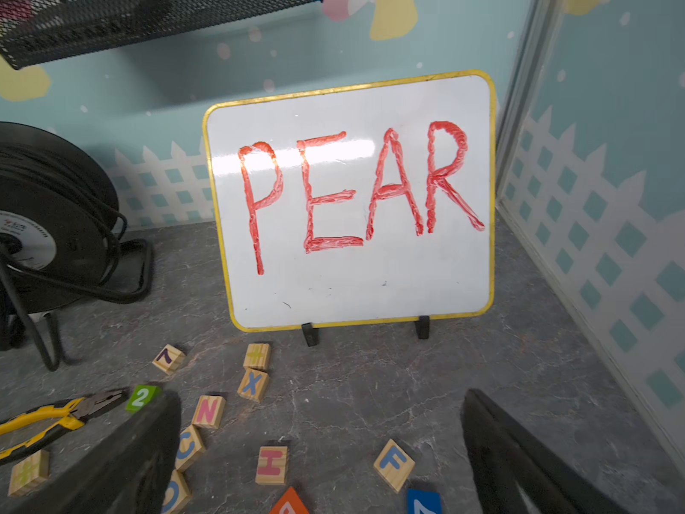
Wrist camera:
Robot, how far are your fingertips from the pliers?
17.4 inches

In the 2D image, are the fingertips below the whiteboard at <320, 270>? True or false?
true

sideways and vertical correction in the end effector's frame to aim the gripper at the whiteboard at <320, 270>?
0.1 inches left; 4.2 inches down

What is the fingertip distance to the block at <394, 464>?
10.1 inches

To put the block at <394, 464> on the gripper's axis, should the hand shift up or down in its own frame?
down

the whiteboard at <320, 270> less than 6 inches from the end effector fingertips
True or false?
false

